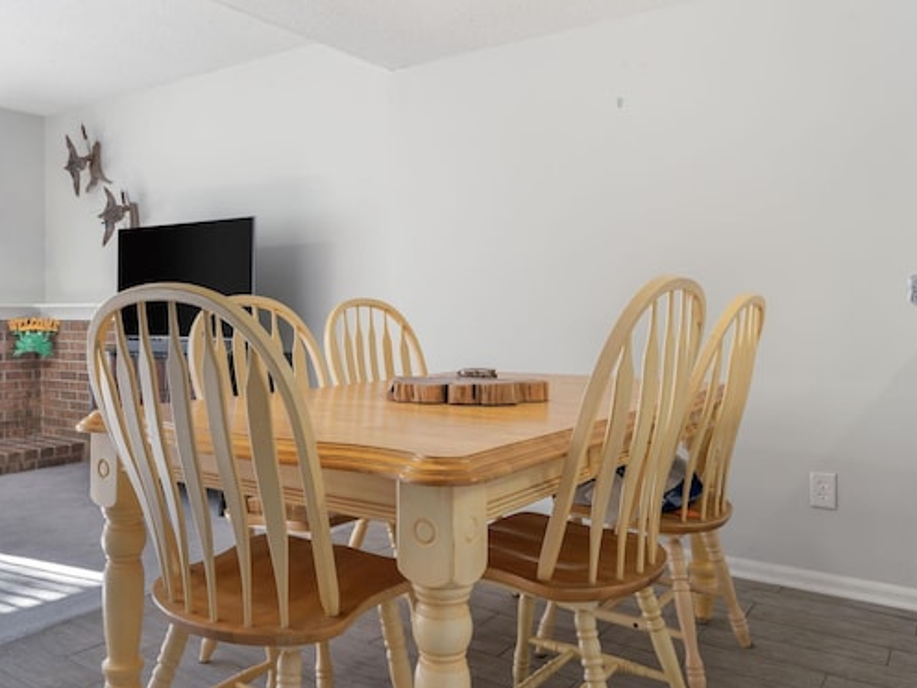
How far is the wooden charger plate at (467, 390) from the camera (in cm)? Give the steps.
Endpoints: (386, 387), (548, 393)
Real size ≈ 36.6 cm
Size in pixels = √((548 − 386)² + (393 − 387)²) = 162 px
Focal length ≈ 800 px
Distance from the camera = focal length × real size ÷ size in pixels = 800 × 36.6 ÷ 162 = 180.7 cm
